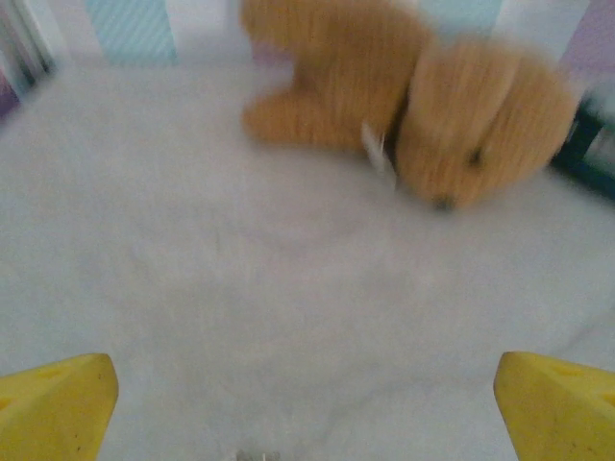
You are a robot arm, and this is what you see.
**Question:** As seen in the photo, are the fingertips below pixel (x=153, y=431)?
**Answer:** No

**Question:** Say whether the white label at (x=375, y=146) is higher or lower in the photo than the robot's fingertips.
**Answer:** Higher

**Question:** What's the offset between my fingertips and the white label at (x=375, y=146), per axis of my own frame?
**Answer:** Right 0.052 meters, up 0.009 meters, forward 0.199 meters

